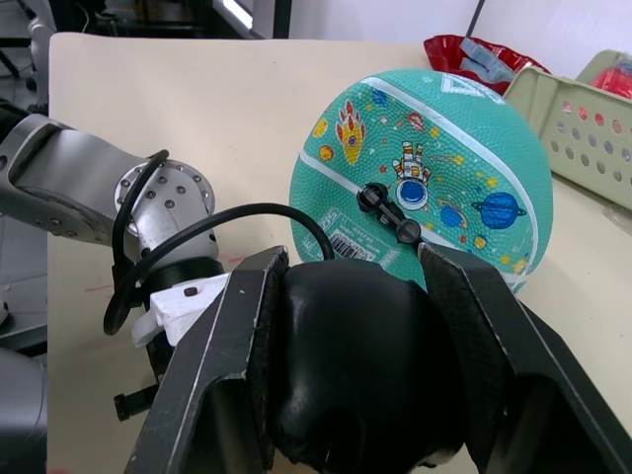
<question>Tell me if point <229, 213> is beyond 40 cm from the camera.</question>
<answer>no</answer>
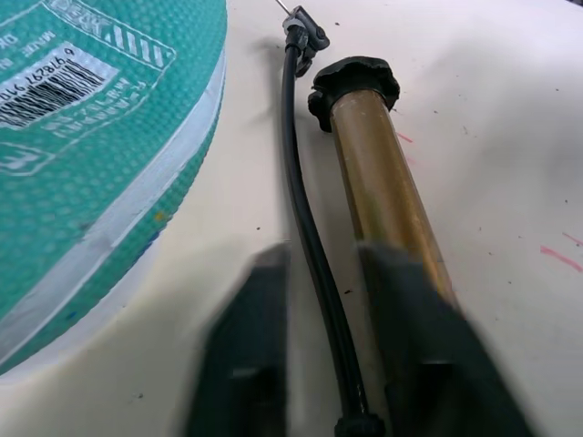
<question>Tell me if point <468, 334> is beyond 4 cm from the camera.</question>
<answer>yes</answer>
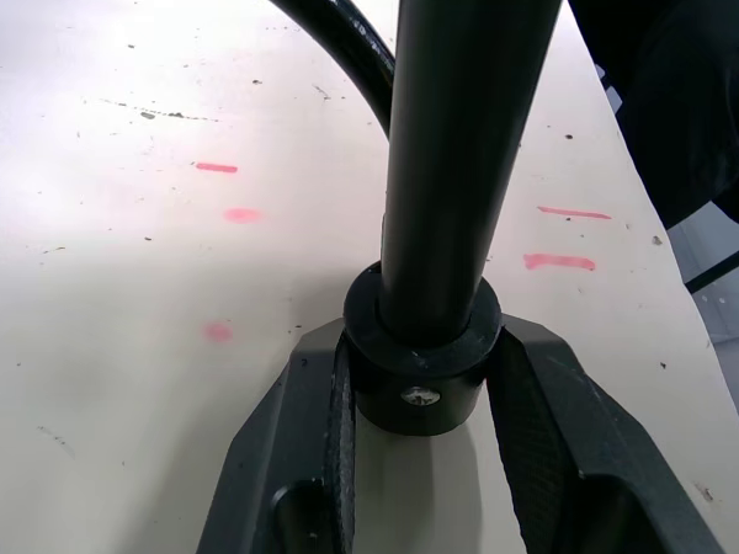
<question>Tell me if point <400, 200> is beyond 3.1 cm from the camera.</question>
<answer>yes</answer>
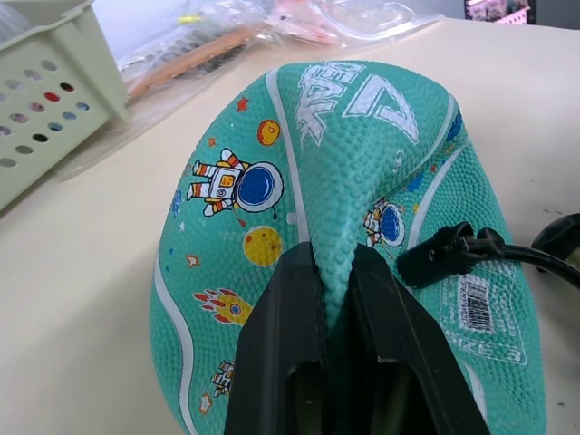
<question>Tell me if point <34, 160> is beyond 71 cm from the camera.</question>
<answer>no</answer>
